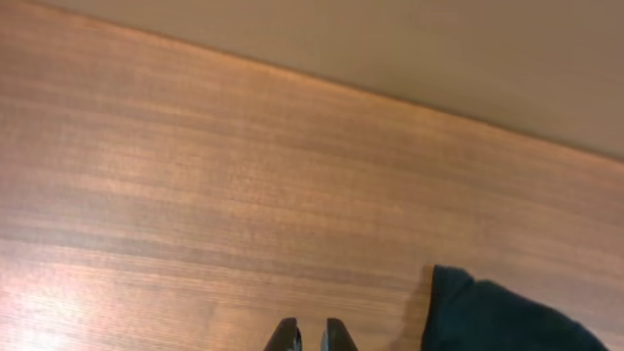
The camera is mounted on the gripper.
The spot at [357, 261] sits 433 mm from the camera.
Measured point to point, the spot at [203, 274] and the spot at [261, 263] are 54 mm apart.
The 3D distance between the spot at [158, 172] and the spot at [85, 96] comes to 117 mm.
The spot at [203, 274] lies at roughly 397 mm from the camera.
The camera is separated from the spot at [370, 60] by 490 mm.
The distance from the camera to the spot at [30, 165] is 411 mm.
